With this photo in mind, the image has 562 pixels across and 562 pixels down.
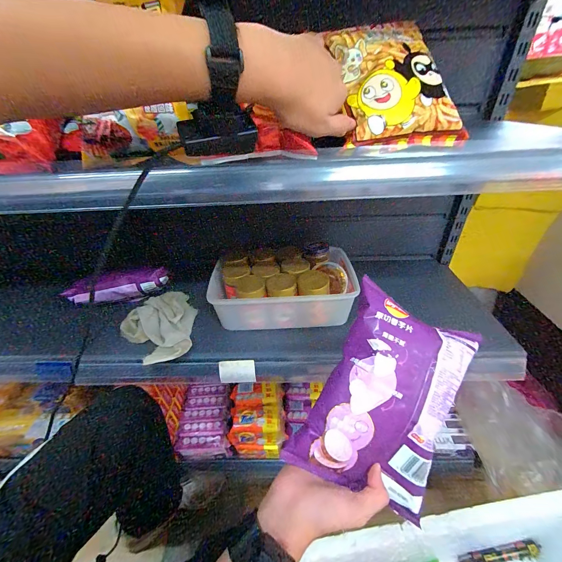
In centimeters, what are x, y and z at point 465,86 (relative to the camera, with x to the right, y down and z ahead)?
(40.3, -42.3, 59.5)

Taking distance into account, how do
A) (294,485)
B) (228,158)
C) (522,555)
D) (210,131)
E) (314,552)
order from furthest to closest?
(522,555) → (314,552) → (228,158) → (294,485) → (210,131)

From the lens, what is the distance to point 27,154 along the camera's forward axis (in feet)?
1.087

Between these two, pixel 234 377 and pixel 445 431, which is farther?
pixel 445 431

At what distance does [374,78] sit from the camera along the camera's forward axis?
312mm

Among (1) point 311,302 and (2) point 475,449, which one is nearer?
(1) point 311,302

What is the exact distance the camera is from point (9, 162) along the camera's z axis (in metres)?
0.334

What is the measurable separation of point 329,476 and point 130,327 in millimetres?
488

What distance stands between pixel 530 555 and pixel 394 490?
0.614 metres

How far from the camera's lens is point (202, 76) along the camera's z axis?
0.696 ft

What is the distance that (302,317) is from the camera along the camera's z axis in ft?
1.909

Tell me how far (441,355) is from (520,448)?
0.700 metres

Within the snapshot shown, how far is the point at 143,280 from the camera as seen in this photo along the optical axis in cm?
62.8

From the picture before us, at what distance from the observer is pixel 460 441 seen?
0.645m

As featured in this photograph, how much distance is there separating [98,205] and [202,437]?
602 millimetres

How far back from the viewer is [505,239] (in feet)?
2.791

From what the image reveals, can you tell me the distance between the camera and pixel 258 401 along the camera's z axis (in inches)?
27.61

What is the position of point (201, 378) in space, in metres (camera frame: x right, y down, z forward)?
(-0.241, 0.295, 0.826)

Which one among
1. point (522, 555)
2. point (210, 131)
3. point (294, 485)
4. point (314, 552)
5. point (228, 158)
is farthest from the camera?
point (522, 555)

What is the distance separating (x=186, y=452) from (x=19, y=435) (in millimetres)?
409

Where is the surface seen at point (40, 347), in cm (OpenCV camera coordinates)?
(-50.2, 13.8, 57.0)

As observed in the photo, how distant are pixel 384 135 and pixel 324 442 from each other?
35.0 cm

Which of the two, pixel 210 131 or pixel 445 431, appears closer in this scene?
pixel 210 131
